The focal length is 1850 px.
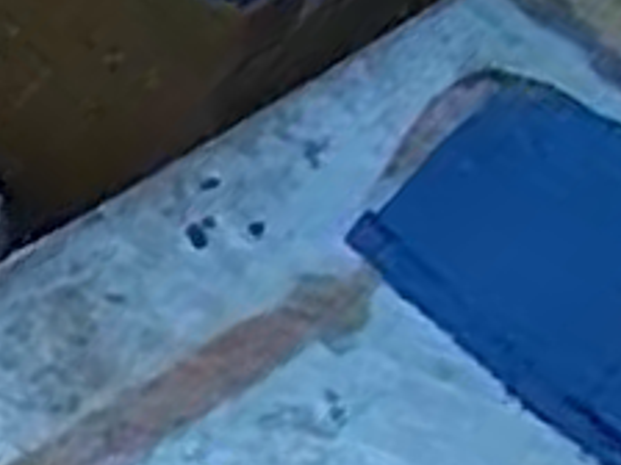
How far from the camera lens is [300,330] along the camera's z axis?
43.8cm

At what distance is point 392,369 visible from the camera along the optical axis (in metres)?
0.43

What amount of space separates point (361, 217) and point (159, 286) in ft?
0.18

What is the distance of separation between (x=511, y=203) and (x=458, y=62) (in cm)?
4.8

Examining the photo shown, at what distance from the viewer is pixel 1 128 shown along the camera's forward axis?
139.8 cm

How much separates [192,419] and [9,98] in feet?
3.25

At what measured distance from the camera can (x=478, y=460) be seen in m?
0.42

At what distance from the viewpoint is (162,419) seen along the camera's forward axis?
416mm

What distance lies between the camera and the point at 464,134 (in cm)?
47.6

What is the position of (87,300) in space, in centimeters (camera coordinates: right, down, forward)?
(-5.3, 1.6, 43.4)

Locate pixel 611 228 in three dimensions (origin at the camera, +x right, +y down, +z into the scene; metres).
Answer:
(0.073, -0.001, 0.459)

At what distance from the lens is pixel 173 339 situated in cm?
43.1

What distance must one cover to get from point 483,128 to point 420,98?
0.72 inches

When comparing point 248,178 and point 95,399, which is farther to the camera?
point 248,178

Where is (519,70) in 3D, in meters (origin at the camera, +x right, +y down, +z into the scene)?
(0.054, -0.042, 0.490)

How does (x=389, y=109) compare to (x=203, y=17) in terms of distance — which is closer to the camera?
(x=389, y=109)

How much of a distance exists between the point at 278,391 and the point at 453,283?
5.3cm

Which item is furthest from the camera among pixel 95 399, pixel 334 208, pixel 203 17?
pixel 203 17

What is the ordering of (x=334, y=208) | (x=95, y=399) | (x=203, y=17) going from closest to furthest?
(x=95, y=399) → (x=334, y=208) → (x=203, y=17)

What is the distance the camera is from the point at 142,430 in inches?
16.29

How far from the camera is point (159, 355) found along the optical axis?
16.74 inches

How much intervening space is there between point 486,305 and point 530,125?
58 millimetres
